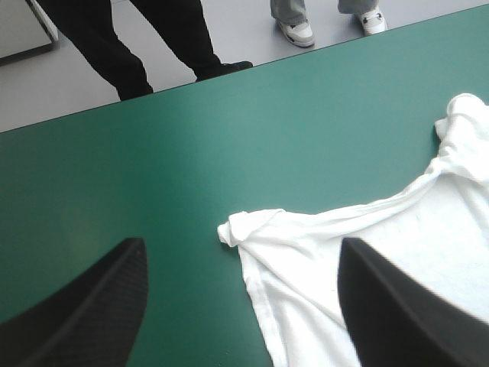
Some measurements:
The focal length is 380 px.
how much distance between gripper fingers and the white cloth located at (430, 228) 415 mm in a straight line.
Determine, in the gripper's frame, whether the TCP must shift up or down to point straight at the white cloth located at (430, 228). You'd move down.
